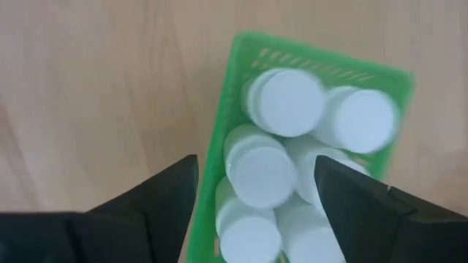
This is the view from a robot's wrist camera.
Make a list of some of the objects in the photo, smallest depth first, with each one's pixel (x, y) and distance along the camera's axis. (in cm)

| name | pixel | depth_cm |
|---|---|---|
| white plastic bottle | [284, 102] | 12.0 |
| white plastic bottle | [261, 172] | 12.0 |
| white plastic bottle | [246, 233] | 12.1 |
| white plastic bottle | [357, 120] | 12.3 |
| white plastic bottle | [303, 150] | 14.0 |

